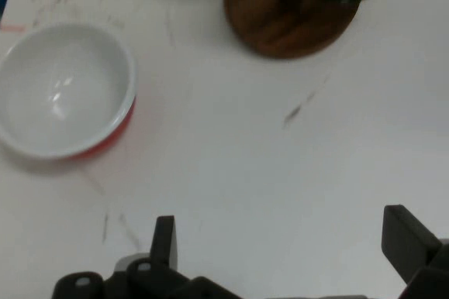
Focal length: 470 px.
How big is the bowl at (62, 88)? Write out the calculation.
True size ≈ 14.3 cm
Edge pixels: (7, 145), (114, 38)
Size in pixels = √((114 − 7)² + (145 − 38)²) = 151 px
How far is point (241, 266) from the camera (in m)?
0.43
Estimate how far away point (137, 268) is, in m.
0.13
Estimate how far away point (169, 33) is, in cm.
51.7
